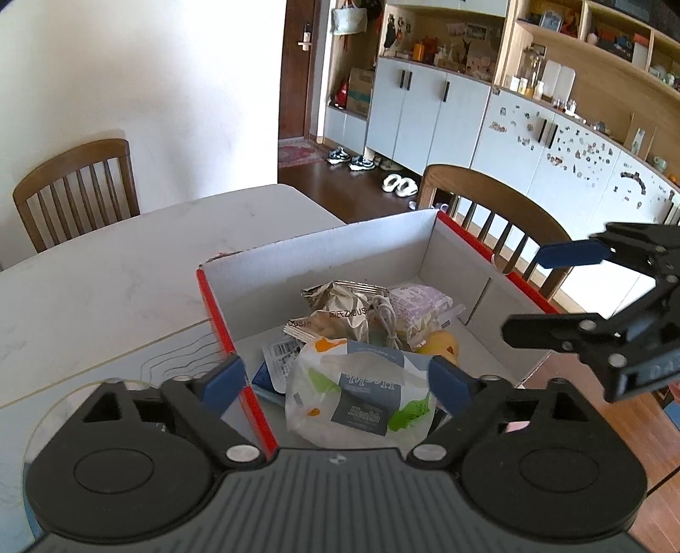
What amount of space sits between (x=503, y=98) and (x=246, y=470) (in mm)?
1969

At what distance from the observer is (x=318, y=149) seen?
282.2cm

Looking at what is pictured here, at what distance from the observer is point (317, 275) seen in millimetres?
326

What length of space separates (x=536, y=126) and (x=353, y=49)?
6.041 ft

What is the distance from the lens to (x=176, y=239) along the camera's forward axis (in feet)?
1.447

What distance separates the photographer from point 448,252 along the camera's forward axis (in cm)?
36.1

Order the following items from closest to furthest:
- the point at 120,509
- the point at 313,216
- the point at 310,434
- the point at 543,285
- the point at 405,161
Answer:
the point at 120,509 → the point at 310,434 → the point at 313,216 → the point at 543,285 → the point at 405,161

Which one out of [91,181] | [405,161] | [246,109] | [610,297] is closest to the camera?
[91,181]

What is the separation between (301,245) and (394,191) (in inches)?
84.91

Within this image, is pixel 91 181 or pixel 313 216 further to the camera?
pixel 91 181

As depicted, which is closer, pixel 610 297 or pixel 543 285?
pixel 543 285

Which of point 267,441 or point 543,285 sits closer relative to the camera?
point 267,441

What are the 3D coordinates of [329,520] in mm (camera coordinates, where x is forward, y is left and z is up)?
(42, 1, -39)

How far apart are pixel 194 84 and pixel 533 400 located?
3.934 ft

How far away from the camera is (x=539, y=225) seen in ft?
2.017

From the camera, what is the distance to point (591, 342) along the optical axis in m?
0.100

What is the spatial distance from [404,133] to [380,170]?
1.634ft

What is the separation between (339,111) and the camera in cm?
256.2

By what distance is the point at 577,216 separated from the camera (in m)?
1.301

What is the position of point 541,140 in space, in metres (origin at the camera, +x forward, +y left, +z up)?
(1.323, -1.091, 0.761)

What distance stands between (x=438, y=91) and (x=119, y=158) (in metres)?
1.847

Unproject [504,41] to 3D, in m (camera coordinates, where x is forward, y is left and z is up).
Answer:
(1.214, -0.943, 1.362)

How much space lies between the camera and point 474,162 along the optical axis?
1.732m
